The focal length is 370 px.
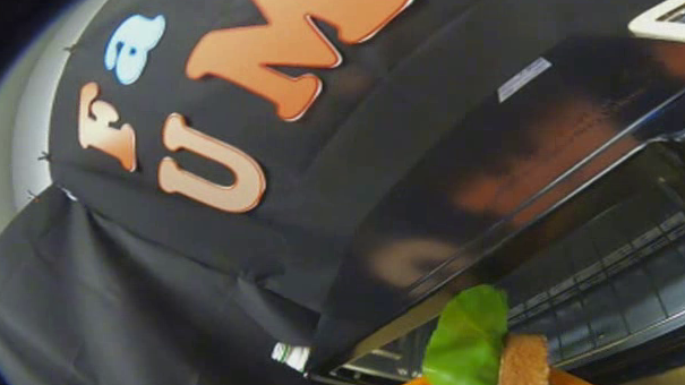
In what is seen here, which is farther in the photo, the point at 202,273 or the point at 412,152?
the point at 202,273

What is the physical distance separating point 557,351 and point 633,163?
208 millimetres

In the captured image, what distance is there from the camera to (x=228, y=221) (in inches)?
37.78

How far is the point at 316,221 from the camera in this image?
88.6 cm

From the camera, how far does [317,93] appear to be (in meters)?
0.641

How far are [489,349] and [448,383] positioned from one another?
1.8 cm

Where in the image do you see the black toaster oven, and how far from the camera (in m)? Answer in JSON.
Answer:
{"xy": [619, 196], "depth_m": 0.091}

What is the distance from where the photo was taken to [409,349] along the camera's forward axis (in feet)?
1.041

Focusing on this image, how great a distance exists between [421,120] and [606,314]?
0.509 metres

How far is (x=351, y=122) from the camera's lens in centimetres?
67.7

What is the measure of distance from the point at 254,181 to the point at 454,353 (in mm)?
780

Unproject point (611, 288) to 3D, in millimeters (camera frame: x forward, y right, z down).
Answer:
(195, 180, 74)

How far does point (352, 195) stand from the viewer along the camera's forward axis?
31.37 inches

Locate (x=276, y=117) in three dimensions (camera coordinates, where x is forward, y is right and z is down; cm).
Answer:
(69.4, -13.4, -16.2)

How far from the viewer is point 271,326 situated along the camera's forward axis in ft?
3.636

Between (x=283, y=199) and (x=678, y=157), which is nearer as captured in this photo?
(x=678, y=157)

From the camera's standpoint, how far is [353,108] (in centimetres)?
65.6

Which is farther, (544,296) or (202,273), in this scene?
(202,273)
